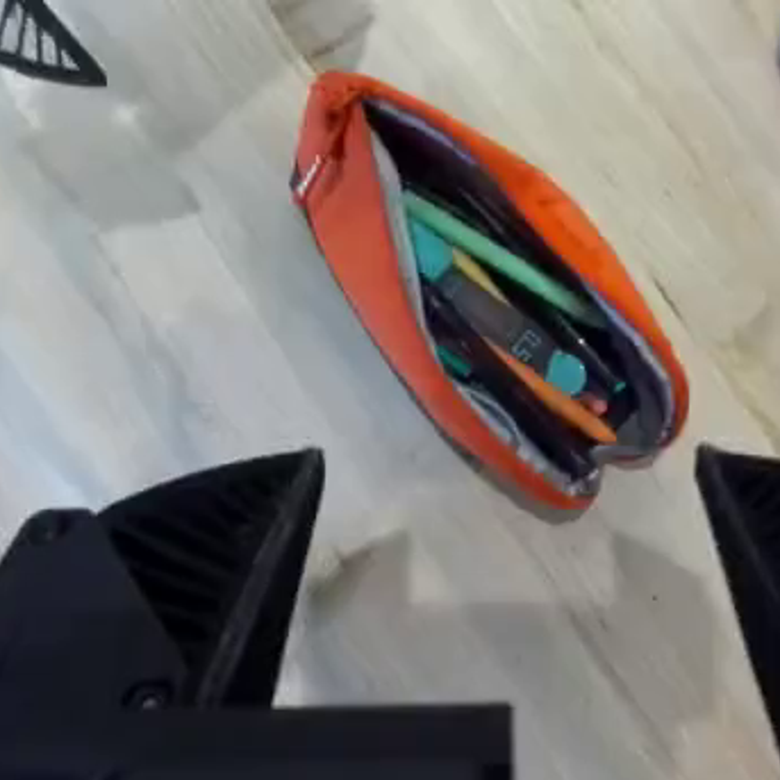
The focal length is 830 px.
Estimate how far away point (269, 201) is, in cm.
42.5
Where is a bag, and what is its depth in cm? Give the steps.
Pixel: (526, 349)
Endpoints: (325, 75), (619, 463)
Size in the image = sqrt((619 - 325)^2 + (463 - 75)^2) = 487 px
Real size: about 21.3 cm
Distance = focal length * real size / size in the image = 830 * 21.3 / 487 = 36.3 cm
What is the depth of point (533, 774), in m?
0.388
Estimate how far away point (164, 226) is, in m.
0.418
